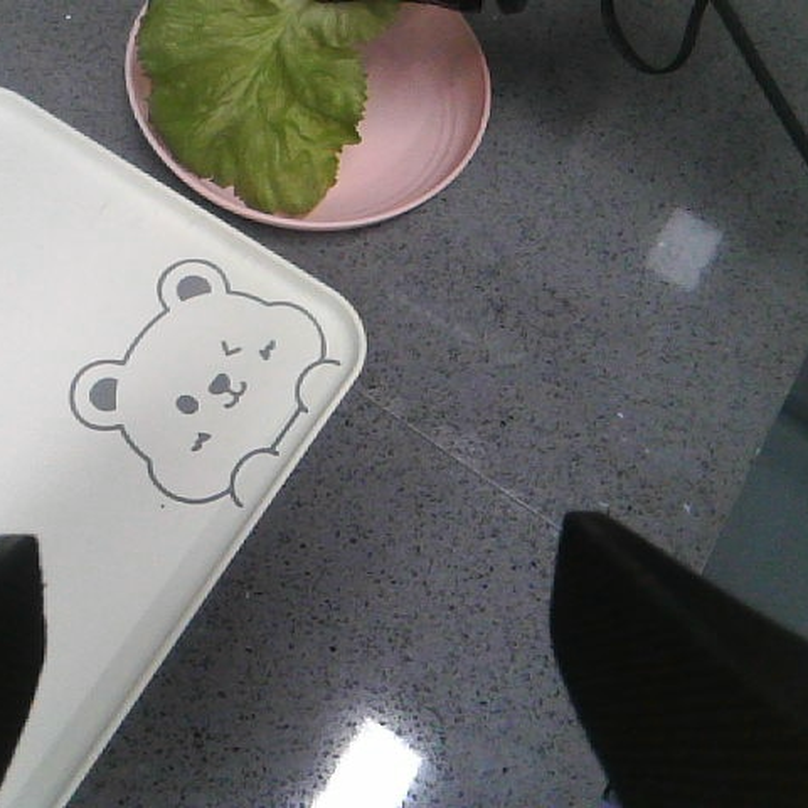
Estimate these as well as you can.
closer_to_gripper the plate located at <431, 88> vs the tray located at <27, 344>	the tray
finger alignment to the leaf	11 millimeters to the left, then 53 millimeters up
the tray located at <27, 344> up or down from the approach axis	down
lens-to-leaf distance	414 millimeters
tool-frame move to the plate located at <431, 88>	87 millimeters to the right, then 46 millimeters up, then 400 millimeters forward
